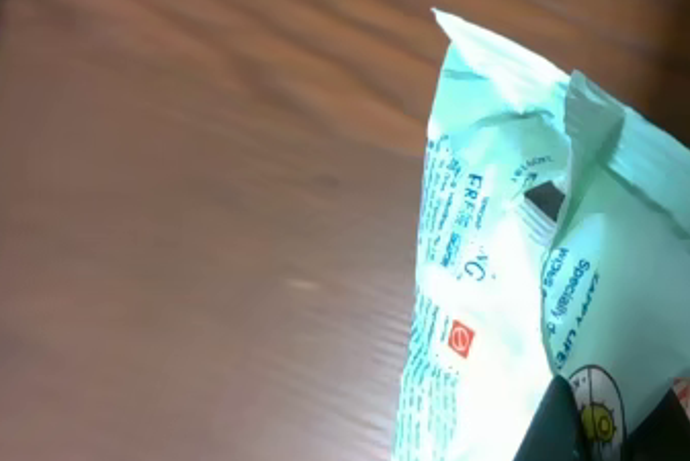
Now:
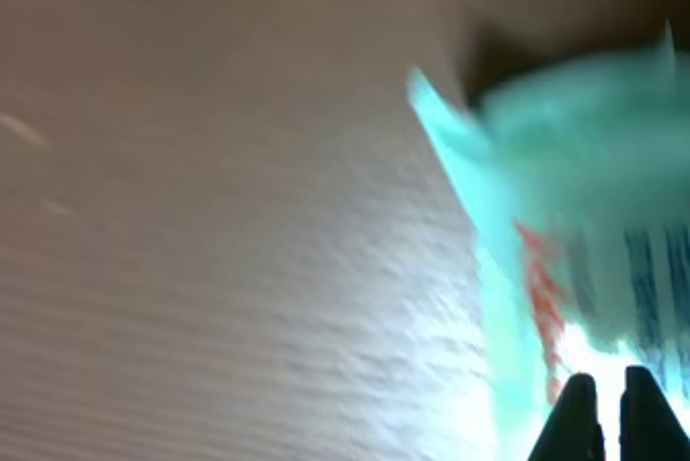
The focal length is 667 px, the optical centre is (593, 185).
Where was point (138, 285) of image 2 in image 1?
[345, 398]
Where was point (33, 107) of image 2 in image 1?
[319, 281]
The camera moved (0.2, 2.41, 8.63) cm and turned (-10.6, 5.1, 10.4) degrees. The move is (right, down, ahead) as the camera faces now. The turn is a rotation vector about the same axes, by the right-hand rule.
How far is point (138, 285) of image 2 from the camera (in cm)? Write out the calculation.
Match in image 1: (345, 398)
Lens distortion: small
With the camera's turn undone = (345, 398) rotated by (10.6, -5.1, -10.4) degrees = (320, 319)
Disparity in x = 320 - 138 = 182 px
Pixels from centre = 320 - 593 = -273 px
Depth = (focal length · move right - pixels from centre · move ahead) / disparity = (667 · 0.2 - (-273) · 8.63) / 182 = (133.4 - (-2355.99)) / 182 = 2489.39 / 182 = 13.7 cm
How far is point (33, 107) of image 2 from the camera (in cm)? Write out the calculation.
Match in image 1: (319, 281)
Lens distortion: too large to triangulate
Depth ≈ 12.6 cm
